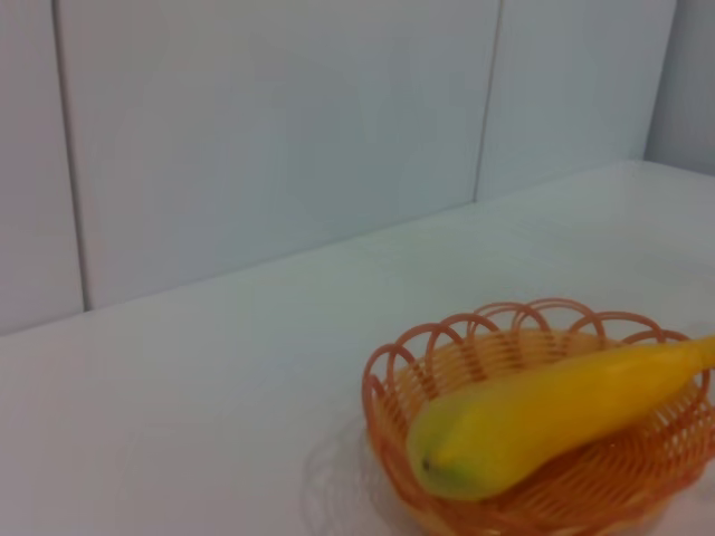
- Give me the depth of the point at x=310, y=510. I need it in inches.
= 10.8
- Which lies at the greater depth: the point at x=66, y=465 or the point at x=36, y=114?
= point at x=36, y=114
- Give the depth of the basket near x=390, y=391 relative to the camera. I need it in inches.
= 11.6
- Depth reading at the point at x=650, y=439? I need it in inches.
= 12.1
